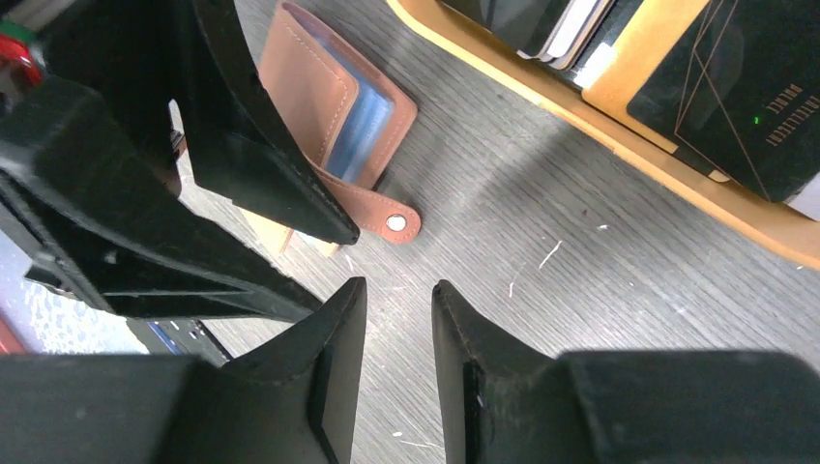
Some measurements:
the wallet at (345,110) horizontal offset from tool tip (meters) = left: 0.021
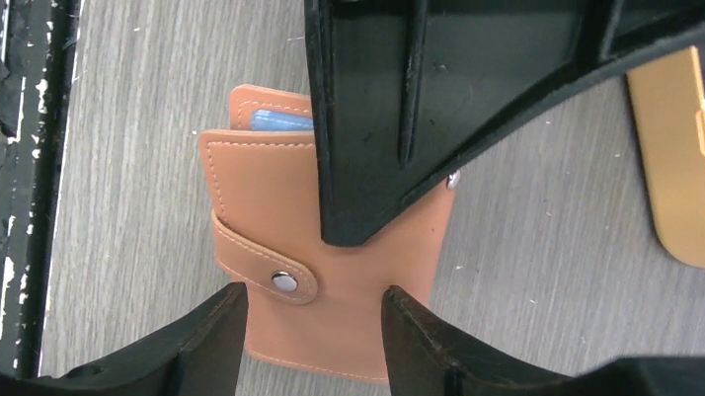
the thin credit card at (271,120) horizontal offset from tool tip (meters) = left: 0.011
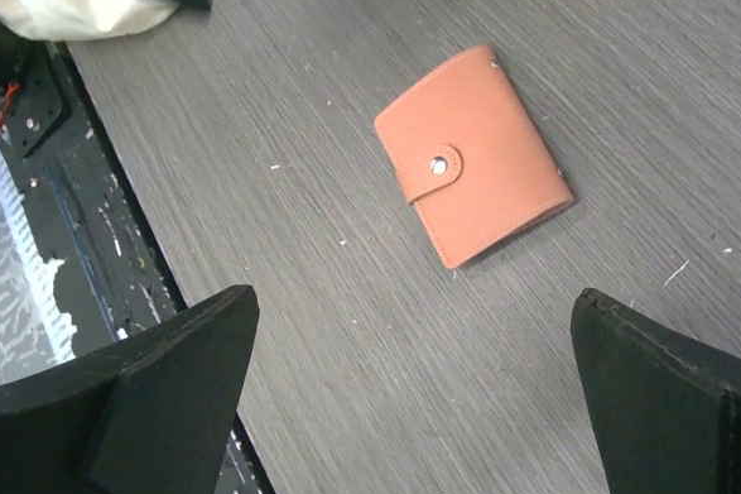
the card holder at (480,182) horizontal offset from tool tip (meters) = right: 0.035
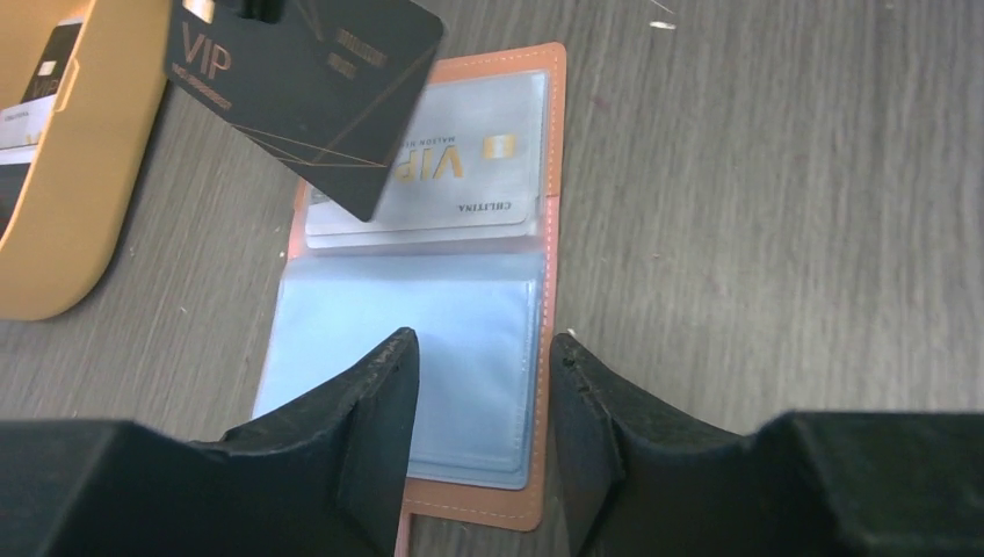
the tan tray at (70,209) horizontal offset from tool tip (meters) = left: 0.172
